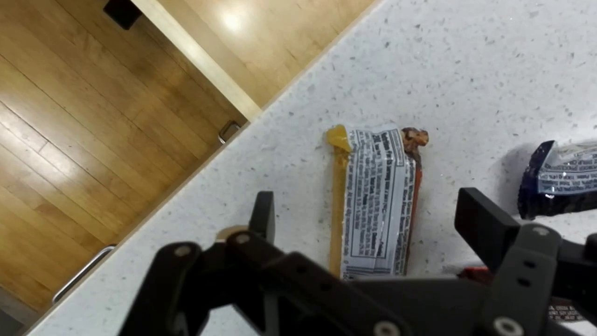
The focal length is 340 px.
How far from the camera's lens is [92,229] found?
1152 mm

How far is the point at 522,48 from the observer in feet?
0.556

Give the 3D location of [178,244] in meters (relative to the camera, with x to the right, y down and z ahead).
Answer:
(-0.040, 0.026, 0.110)

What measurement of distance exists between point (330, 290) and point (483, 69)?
0.147m

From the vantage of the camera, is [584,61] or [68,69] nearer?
[584,61]

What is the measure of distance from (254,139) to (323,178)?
44 mm

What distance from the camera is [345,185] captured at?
0.549 ft

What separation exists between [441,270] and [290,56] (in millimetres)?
218

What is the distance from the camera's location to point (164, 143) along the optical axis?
106.0 centimetres

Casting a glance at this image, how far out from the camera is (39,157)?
3.512ft

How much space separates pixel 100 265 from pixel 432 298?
199 mm

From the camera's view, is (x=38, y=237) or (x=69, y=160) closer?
(x=69, y=160)

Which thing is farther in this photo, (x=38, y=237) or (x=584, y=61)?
(x=38, y=237)

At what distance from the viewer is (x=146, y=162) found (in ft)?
3.542

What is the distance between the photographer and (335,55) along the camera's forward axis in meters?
0.169

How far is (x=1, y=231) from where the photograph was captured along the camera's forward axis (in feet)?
3.770

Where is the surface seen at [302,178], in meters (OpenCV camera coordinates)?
(0.001, 0.008, 0.190)
